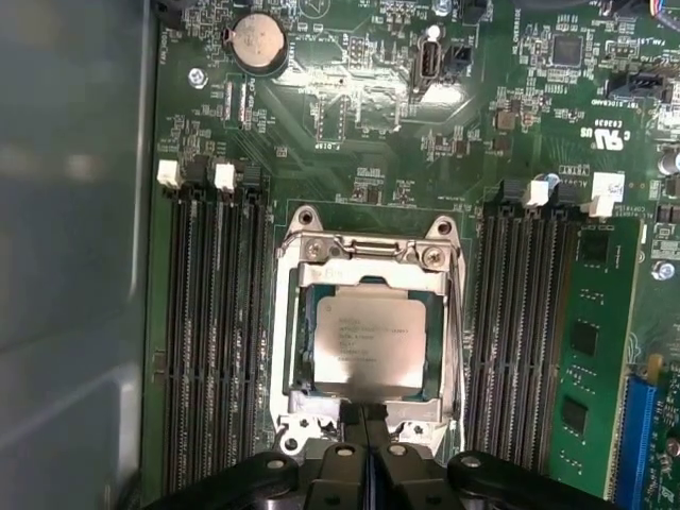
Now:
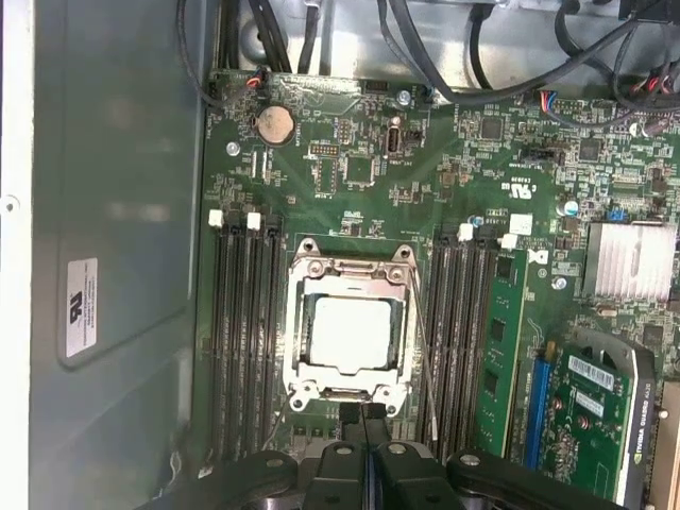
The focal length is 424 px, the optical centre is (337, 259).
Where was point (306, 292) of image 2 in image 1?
[303, 284]
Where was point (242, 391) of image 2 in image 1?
[212, 426]
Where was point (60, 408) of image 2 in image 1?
out of view
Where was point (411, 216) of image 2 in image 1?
[453, 175]
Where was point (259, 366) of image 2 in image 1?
[236, 390]
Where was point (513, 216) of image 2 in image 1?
[597, 175]
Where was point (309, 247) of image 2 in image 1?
[307, 219]
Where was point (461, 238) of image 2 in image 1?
[531, 203]
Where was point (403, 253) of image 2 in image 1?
[441, 228]
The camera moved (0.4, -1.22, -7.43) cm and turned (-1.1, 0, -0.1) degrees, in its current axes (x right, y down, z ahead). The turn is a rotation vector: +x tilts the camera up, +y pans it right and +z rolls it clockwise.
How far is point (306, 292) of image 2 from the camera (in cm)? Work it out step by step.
In image 1: (303, 284)
Lens distortion: small
Without the rotation = (303, 284) rotated by (1.1, 0, 0.1) degrees = (303, 276)
Shift in y = 276 - 292 = -16 px
Pixels from centre = 276 - 259 = 17 px
Depth = (focal length * move down - pixels from centre * move ahead) / shift = (424 * (-1.22) - 17 * (-7.43)) / (-16) = (-517.28 - (-126.31)) / (-16) = -390.97 / (-16) = 24.4 cm
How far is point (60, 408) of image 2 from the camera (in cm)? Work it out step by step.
In image 1: out of view, so can't triangulate
Depth: about 12.6 cm
